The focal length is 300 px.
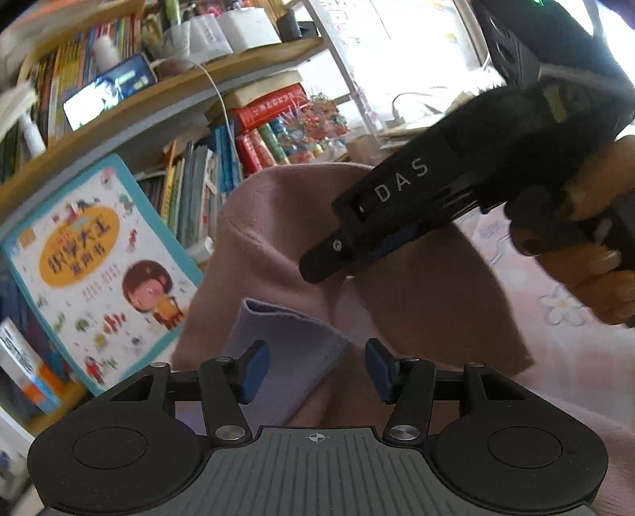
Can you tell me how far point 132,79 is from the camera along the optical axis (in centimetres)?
30.6

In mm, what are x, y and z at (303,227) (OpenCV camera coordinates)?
(-11, -33, 207)

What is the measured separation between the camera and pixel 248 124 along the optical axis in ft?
1.77

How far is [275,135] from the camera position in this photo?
1.830 ft

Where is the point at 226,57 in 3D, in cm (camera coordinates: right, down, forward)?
(-15.5, -36.2, 38.2)

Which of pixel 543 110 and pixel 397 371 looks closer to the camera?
pixel 543 110

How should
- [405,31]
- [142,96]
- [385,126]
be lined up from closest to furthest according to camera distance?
[142,96]
[385,126]
[405,31]

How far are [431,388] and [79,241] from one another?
0.44 metres

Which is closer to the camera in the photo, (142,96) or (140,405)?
(140,405)

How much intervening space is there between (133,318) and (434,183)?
1.295 feet

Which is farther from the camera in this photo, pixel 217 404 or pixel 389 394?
pixel 389 394

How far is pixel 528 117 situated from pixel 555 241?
5.2cm

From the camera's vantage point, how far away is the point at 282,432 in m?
0.06

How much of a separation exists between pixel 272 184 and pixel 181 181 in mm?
333

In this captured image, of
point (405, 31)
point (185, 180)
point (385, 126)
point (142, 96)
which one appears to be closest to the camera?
point (142, 96)

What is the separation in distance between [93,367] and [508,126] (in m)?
0.46

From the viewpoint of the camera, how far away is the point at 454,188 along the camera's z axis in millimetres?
90

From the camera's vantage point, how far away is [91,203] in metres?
0.32

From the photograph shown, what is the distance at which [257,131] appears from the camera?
60.1 centimetres

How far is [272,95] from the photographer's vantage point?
0.56m

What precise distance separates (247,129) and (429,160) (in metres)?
0.56

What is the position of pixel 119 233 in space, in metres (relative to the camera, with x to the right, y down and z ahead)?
(-0.279, -0.056, 0.344)

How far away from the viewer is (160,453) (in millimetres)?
48
